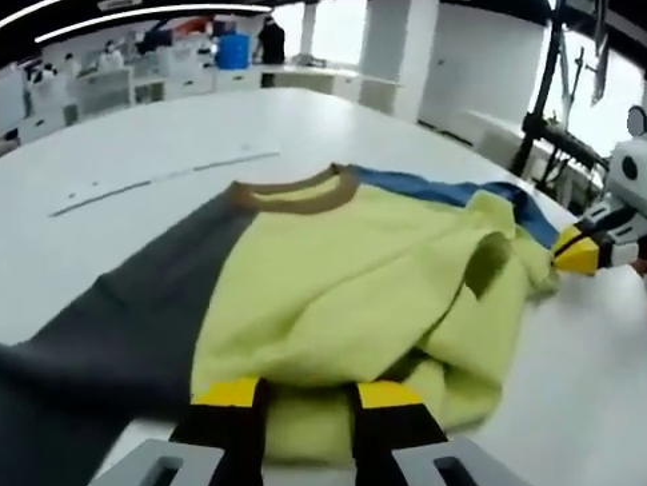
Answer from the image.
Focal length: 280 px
[request] The spot at 190,151 or the spot at 155,418, which one's closer?
[reply] spot at 155,418
[request] How far into the scene is the spot at 448,178, counting from the camera (mm)? Number only.
[reply] 371
[request] in the picture how much farther away the spot at 336,106 is than the spot at 247,406
Answer in mm. Number only.
[reply] 600
[request] Tell me how far into the scene the spot at 180,299 sits, measured from the camera. Answer in mm. Number only.
[reply] 144
